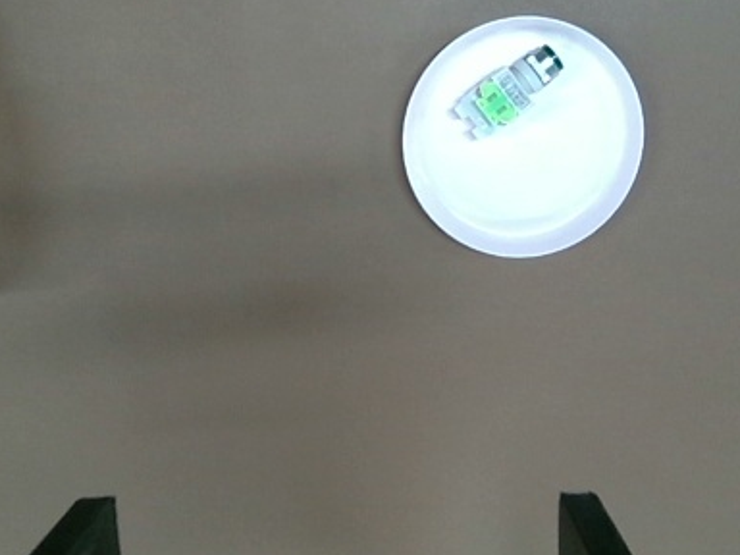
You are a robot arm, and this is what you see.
With the gripper camera view in mind, would the white plate at (x=527, y=191) be wider than 9 cm? (yes/no) Answer: yes
Looking at the picture, is the white plate at (x=527, y=191) down or up from the small component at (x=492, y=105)? Just say which. Answer: down
Horizontally speaking, does the white plate at (x=527, y=191) need to move left or right to be in the middle of the image? Answer: left
Does the small component have to shift right or left so it's in the horizontal middle of the photo? Answer: left
